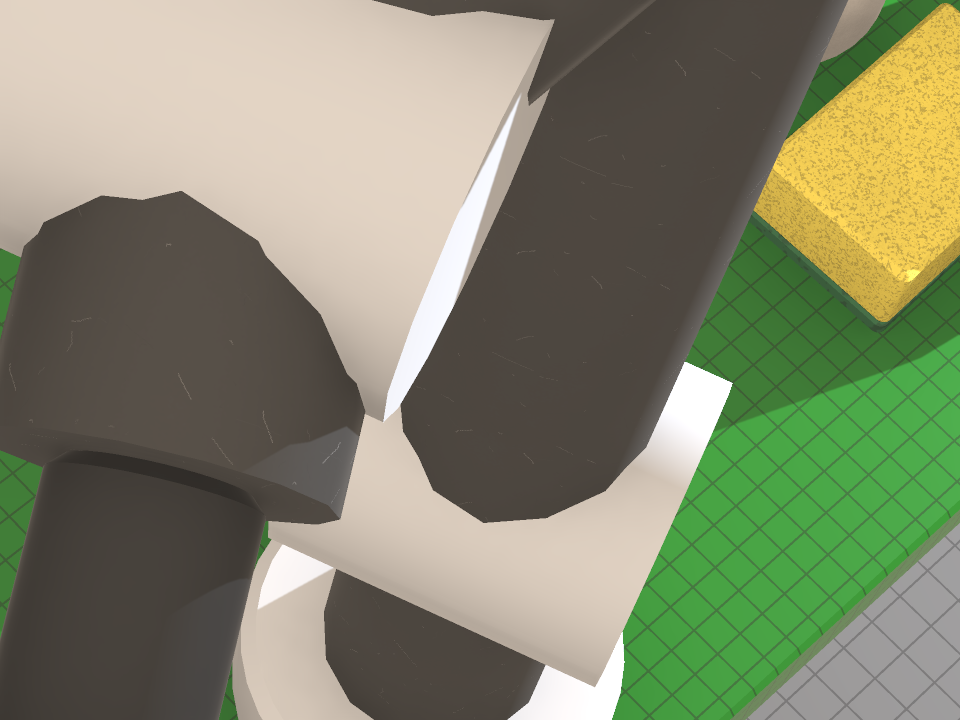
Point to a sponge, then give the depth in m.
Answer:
(877, 179), 1.044 m

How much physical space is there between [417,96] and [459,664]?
35.4 cm

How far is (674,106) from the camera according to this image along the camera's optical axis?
65.1 centimetres

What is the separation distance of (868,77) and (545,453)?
32.5cm

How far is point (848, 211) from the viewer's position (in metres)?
1.04

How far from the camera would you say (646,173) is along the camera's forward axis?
672 millimetres

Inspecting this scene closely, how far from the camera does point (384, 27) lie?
0.56 meters

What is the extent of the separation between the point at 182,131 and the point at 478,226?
7.1 centimetres

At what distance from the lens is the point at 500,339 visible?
0.74m

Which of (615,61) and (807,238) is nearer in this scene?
(615,61)

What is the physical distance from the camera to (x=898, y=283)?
3.385 feet

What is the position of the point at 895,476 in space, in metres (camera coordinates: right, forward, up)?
(0.130, 1.037, -0.036)

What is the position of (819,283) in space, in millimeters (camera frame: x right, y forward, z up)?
(109, 1064, 25)

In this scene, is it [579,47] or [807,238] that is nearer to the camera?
[579,47]

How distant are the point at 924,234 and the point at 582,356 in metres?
0.32

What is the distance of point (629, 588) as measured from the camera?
2.647ft

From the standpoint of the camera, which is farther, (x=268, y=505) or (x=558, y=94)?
(x=558, y=94)

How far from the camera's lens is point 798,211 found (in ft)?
3.43
